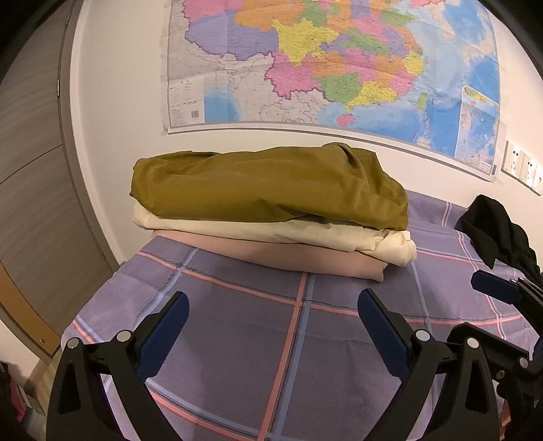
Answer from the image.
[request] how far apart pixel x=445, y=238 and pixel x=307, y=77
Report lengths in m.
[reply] 0.420 metres
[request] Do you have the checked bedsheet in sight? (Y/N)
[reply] Y
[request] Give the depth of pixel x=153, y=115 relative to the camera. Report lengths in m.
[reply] 0.486 metres
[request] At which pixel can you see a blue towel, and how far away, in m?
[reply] No blue towel in view
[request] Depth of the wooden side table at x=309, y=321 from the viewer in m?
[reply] No wooden side table in view
